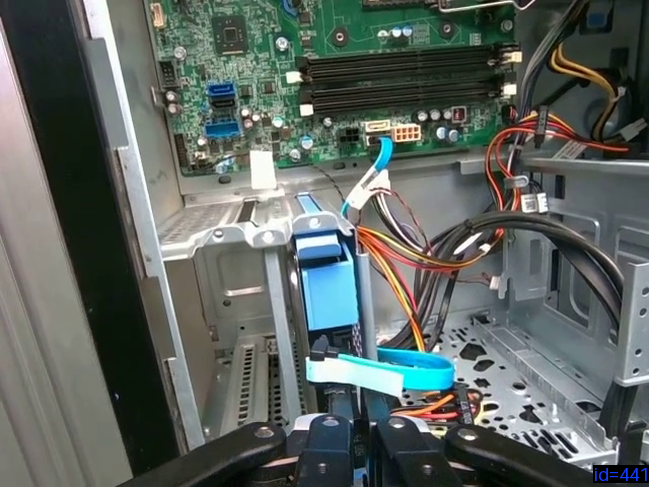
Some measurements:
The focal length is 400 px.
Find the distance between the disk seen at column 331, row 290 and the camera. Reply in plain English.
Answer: The range from the camera to the disk seen at column 331, row 290 is 0.163 meters.
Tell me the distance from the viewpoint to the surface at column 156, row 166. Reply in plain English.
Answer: The depth of the surface at column 156, row 166 is 0.241 meters.
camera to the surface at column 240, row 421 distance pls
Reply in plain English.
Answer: The camera sees the surface at column 240, row 421 at a depth of 0.230 meters.
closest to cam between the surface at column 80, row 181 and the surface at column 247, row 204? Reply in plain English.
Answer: Of the surface at column 80, row 181 and the surface at column 247, row 204, the shallower in depth is the surface at column 80, row 181.
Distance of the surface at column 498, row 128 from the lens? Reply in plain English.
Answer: The depth at the surface at column 498, row 128 is 0.301 meters.
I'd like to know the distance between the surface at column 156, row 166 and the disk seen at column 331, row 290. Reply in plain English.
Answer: The estimated distance from the disk seen at column 331, row 290 to the surface at column 156, row 166 is 0.146 meters.
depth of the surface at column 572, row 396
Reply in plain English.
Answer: Looking through the camera, the surface at column 572, row 396 is about 0.246 meters away.
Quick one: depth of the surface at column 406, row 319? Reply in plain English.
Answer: The range from the camera to the surface at column 406, row 319 is 0.342 meters.
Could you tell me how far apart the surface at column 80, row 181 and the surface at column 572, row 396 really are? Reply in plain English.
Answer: A straight line from the surface at column 80, row 181 to the surface at column 572, row 396 would be 0.284 meters long.
